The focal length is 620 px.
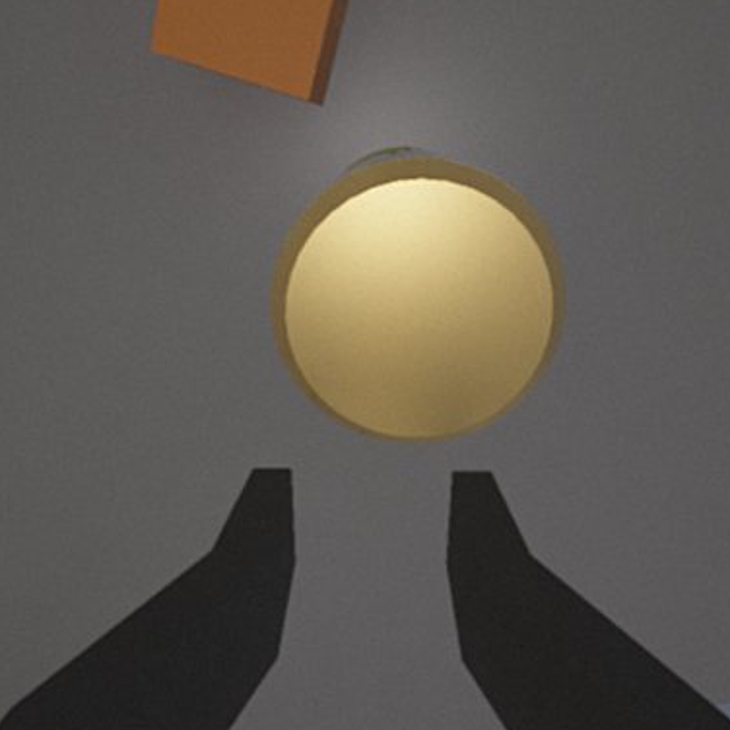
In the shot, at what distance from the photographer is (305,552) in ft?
0.999

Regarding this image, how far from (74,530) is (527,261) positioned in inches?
10.59

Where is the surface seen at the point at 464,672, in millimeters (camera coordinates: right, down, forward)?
(53, 164, 329)

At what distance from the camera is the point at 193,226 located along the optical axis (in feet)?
0.820

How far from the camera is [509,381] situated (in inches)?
5.47

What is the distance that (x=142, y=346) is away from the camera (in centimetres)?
26.9

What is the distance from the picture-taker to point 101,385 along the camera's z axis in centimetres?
27.6

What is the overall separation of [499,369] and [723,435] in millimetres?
193

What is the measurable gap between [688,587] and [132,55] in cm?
34.2

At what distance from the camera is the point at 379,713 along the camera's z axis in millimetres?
341

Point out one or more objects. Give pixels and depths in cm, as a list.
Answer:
- can (418, 298): 13.3 cm

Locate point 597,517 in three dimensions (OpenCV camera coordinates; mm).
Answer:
(110, 72, 293)

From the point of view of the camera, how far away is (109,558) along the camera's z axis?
0.309 metres

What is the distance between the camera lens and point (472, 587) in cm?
10.1
